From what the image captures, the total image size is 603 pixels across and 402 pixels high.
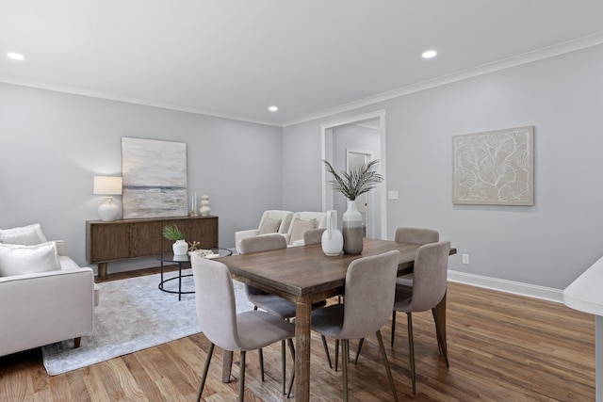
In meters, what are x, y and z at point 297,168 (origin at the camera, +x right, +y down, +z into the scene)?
(-0.08, -0.62, 6.50)

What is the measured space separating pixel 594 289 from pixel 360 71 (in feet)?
11.7

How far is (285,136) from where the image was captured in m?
6.81

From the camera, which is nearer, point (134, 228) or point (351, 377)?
point (351, 377)

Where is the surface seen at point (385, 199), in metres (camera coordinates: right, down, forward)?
(1.23, -0.03, 4.89)

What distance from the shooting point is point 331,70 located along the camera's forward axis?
393 cm

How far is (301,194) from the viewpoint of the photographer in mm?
6406

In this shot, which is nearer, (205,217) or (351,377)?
(351,377)

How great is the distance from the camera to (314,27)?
9.56 feet

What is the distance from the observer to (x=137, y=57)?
3529mm

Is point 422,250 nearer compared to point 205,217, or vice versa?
point 422,250

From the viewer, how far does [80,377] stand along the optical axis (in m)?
2.12

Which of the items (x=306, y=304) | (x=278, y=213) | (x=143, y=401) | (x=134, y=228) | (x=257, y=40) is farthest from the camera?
(x=278, y=213)

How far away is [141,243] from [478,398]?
14.4 ft

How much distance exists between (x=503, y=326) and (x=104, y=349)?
127 inches

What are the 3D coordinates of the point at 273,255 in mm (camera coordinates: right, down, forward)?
(-187, 368, 2256)

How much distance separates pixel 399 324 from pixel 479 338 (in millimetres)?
623

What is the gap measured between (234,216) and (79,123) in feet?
9.05

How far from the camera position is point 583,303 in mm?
820

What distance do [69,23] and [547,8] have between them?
3.89 metres

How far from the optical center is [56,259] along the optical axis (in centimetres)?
247

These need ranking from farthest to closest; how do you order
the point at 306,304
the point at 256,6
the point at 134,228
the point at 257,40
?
1. the point at 134,228
2. the point at 257,40
3. the point at 256,6
4. the point at 306,304

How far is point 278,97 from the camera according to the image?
5.03 m
